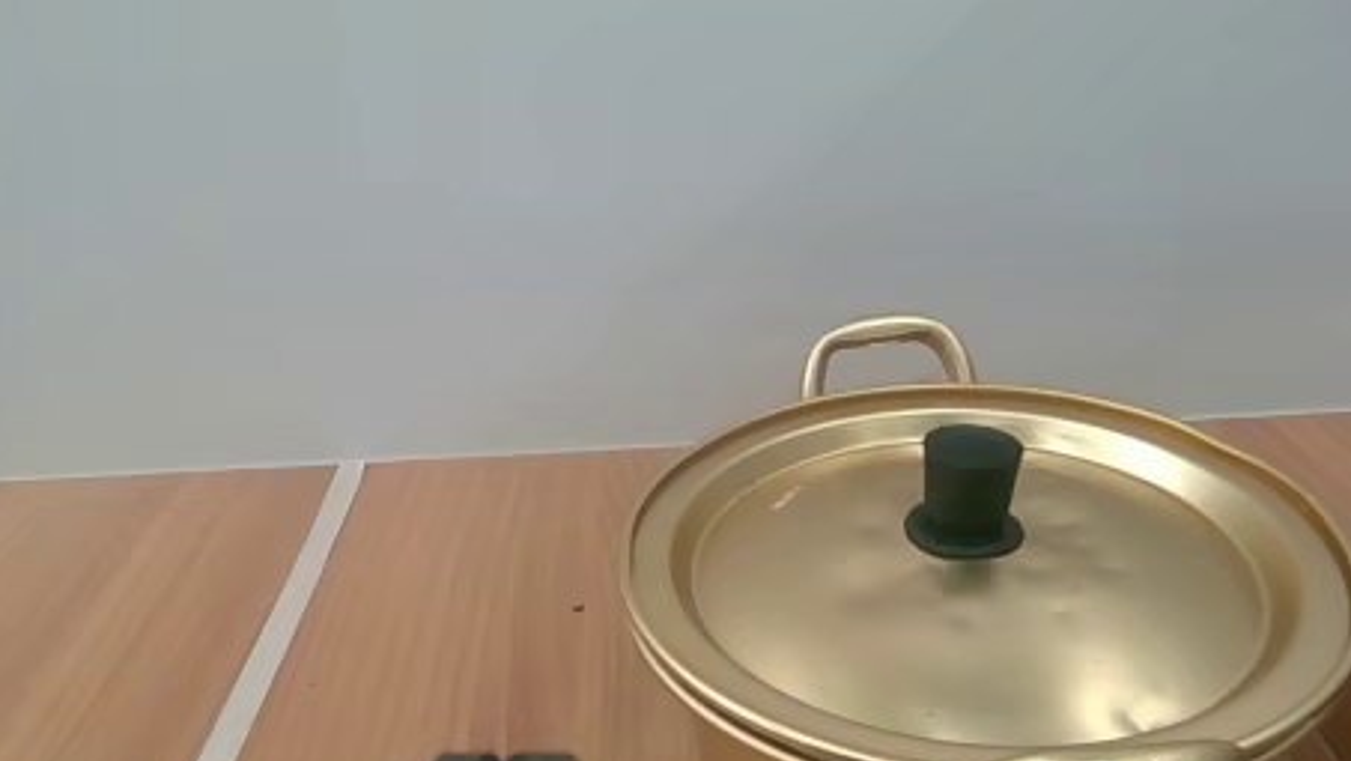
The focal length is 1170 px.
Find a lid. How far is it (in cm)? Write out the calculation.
Location: (923, 583)
Edge pixels: (677, 462), (1312, 721)
Size in pixels = sqrt((1312 - 677)^2 + (721 - 462)^2) = 686 px
Real size ≈ 17.0 cm
Distance from the camera = focal length * real size / size in pixels = 1170 * 17.0 / 686 = 29.0 cm
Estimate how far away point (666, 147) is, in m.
0.43
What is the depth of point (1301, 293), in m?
0.46
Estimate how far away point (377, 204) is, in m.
0.45
